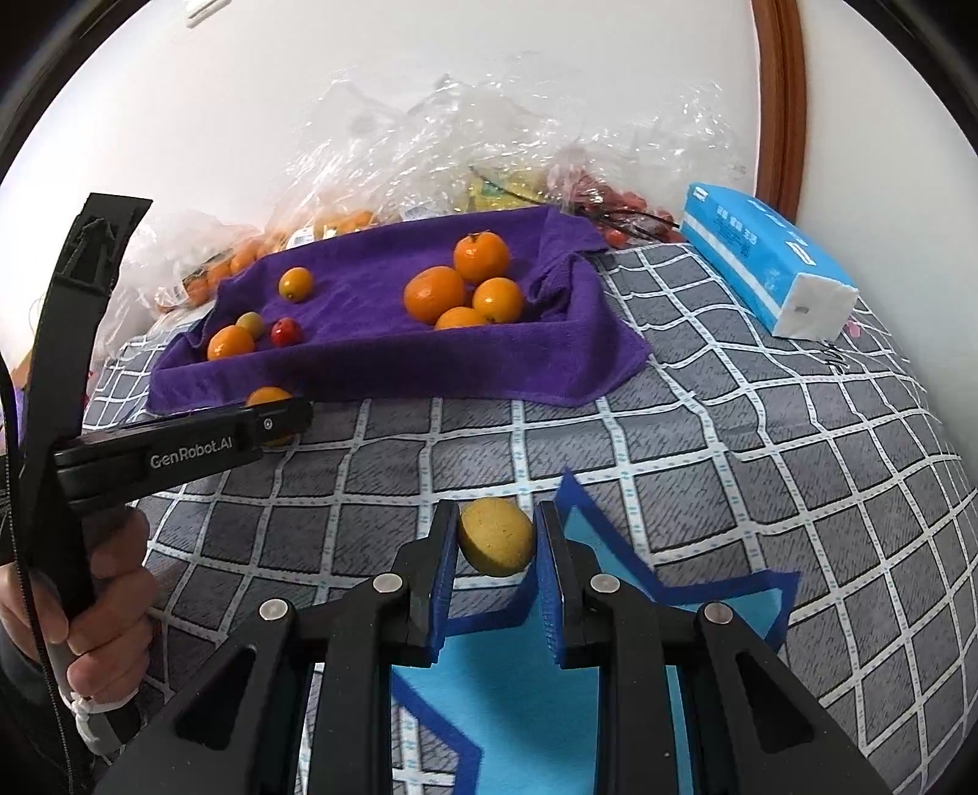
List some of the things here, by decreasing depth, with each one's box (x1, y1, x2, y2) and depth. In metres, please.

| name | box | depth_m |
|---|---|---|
| orange fruit | [229, 238, 262, 276] | 0.409 |
| orange fruit | [207, 261, 232, 294] | 0.394 |
| orange fruit | [350, 210, 374, 231] | 0.383 |
| orange fruit | [183, 273, 211, 308] | 0.376 |
| red small fruit | [621, 191, 648, 212] | 0.327 |
| red small fruit | [603, 227, 629, 249] | 0.314 |
| clear plastic bag | [266, 53, 751, 248] | 0.299 |
| orange fruit | [278, 267, 314, 303] | 0.293 |
| green small fruit | [236, 311, 265, 341] | 0.260 |
| orange fruit | [454, 232, 510, 284] | 0.256 |
| red small fruit | [270, 318, 303, 347] | 0.245 |
| orange fruit | [207, 325, 255, 361] | 0.231 |
| orange fruit | [403, 265, 466, 325] | 0.229 |
| orange fruit | [472, 278, 524, 323] | 0.217 |
| orange fruit | [435, 306, 487, 330] | 0.200 |
| purple towel | [148, 207, 649, 413] | 0.176 |
| blue tissue pack | [682, 183, 859, 341] | 0.171 |

